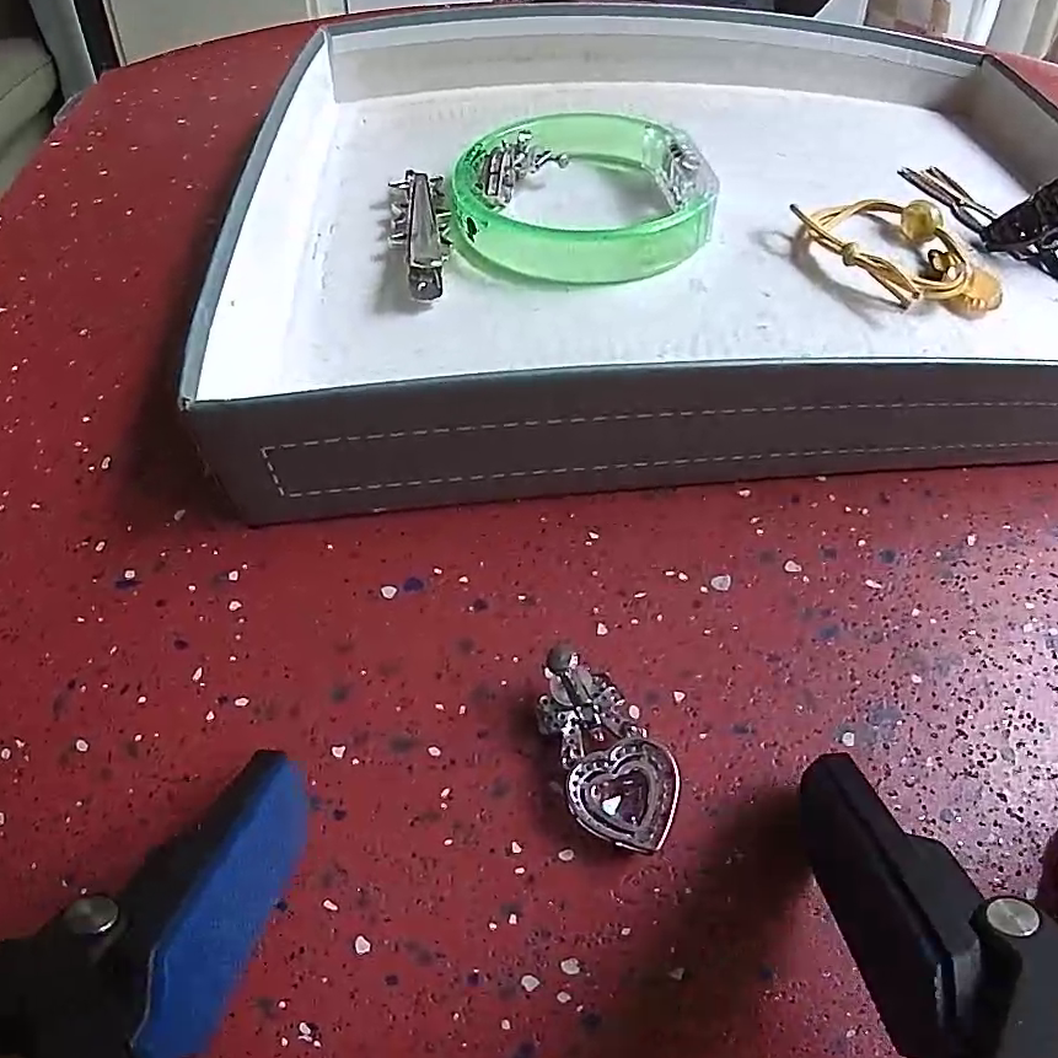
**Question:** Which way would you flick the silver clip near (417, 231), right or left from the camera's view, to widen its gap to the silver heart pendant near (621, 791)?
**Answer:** left

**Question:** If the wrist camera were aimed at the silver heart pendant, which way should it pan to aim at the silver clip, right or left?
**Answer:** left

